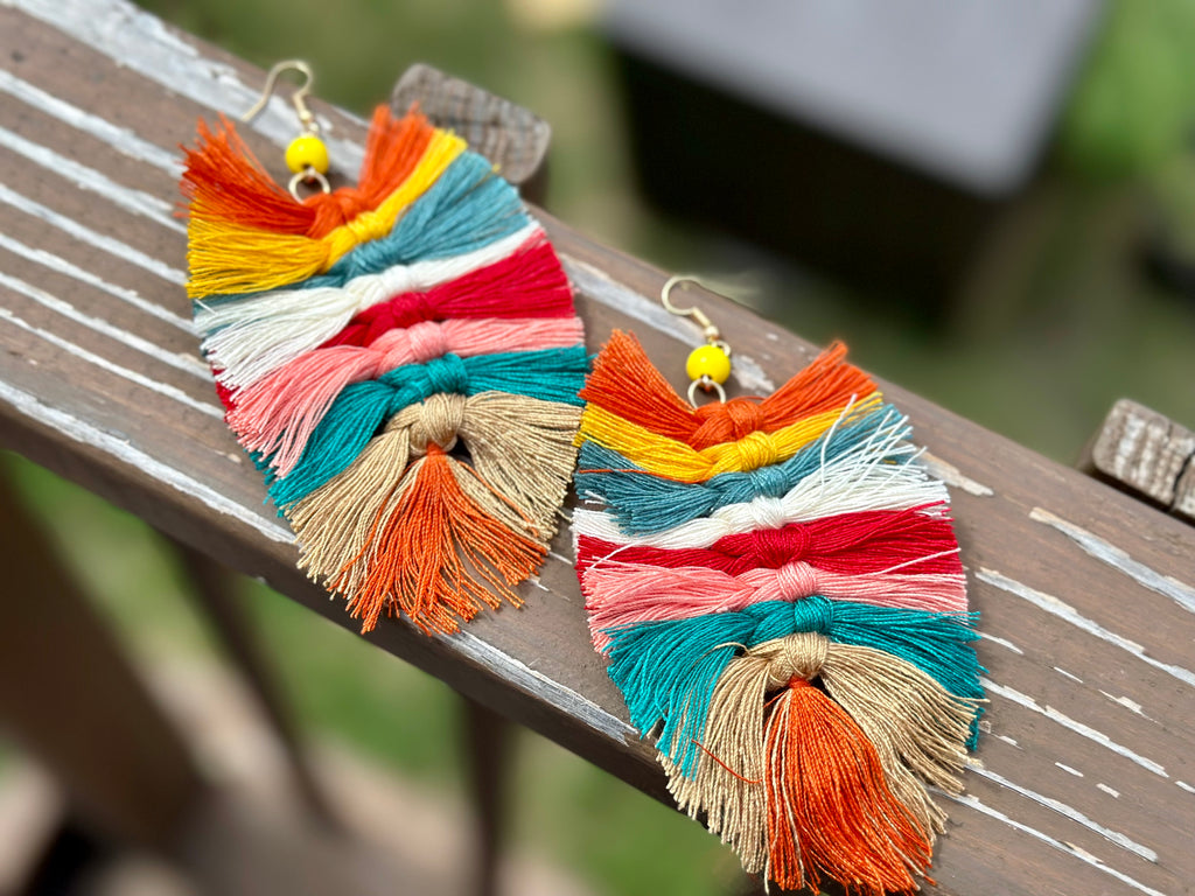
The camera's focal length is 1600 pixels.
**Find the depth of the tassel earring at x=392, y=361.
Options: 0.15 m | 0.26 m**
0.26 m

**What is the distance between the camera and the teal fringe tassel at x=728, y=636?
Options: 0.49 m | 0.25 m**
0.25 m

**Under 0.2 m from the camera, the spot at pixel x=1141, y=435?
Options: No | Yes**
No

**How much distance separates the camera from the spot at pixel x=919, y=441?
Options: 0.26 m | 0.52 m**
0.26 m

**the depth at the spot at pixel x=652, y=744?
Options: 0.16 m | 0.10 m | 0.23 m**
0.23 m

